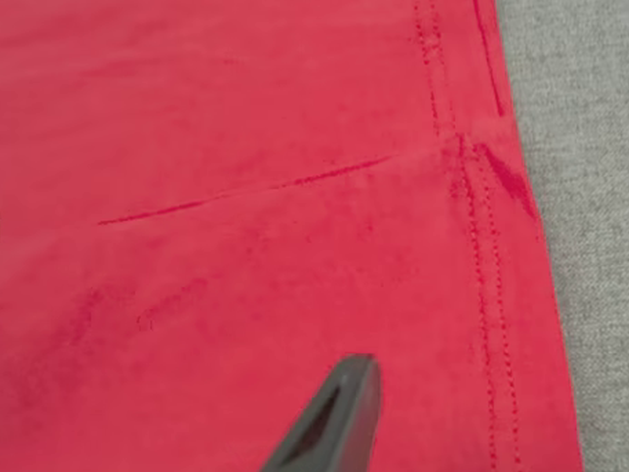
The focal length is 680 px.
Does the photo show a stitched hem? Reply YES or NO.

YES.

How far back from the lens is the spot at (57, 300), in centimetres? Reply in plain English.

Along the camera's viewing axis, the spot at (57, 300) is 18.8 cm out.

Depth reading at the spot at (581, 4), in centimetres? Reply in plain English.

Relative to the camera, the spot at (581, 4) sits at a depth of 20.3 cm.

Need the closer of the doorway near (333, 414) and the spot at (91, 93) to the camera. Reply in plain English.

No doorway in view, so I can't say.

